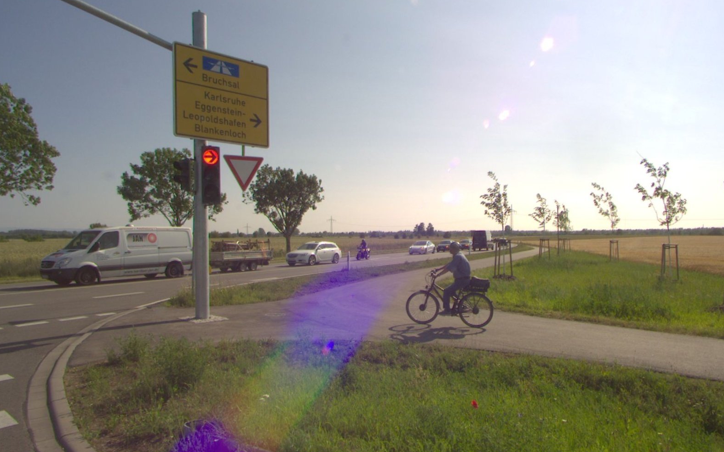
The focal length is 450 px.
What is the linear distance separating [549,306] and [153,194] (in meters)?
33.9

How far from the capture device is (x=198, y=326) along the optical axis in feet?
28.5

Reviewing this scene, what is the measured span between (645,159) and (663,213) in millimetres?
2721

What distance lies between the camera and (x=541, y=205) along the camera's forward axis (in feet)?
106

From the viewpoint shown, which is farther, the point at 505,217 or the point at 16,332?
the point at 505,217

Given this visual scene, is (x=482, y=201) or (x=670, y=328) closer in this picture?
(x=670, y=328)

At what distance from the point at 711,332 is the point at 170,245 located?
20.0 metres

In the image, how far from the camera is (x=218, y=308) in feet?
36.0

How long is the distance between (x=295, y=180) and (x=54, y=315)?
39.2 metres

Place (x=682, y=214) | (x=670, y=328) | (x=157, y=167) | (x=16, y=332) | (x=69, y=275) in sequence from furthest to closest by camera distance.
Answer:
(x=157, y=167) → (x=682, y=214) → (x=69, y=275) → (x=670, y=328) → (x=16, y=332)

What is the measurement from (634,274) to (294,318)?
21.9 metres

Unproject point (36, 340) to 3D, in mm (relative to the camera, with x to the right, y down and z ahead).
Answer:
(-5101, 1741, 7336)

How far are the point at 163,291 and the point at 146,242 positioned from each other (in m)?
6.15

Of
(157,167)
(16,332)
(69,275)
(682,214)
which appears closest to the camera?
(16,332)

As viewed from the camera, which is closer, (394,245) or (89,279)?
(89,279)

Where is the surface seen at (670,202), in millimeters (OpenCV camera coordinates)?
(14221, -1028, 20079)

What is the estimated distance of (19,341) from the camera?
7.36m

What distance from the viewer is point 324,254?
30.7m

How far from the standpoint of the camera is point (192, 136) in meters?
9.23

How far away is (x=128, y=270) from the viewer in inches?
760

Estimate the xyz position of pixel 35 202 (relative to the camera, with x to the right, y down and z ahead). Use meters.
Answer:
(-20.94, -1.43, 30.33)

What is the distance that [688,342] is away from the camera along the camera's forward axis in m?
8.01

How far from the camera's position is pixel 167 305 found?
11.2 metres
